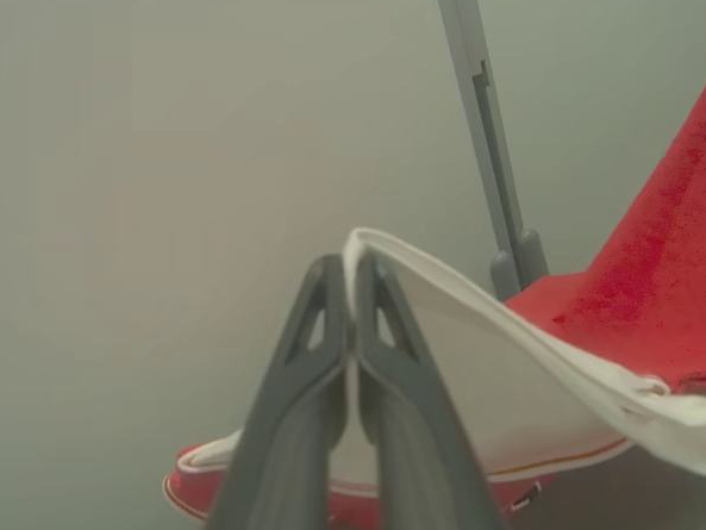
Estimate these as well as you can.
depth reading for point (x=1, y=257): 47.1 cm
point (x=498, y=1) camera distance: 74.3 cm
which farther point (x=524, y=66) vs point (x=44, y=185): point (x=524, y=66)
point (x=176, y=210) camera depth: 54.9 cm
estimated depth of point (x=405, y=97): 68.1 cm
point (x=102, y=144) camera range: 50.0 cm
3D distance between point (x=44, y=185) and point (x=498, y=1): 58.8 cm
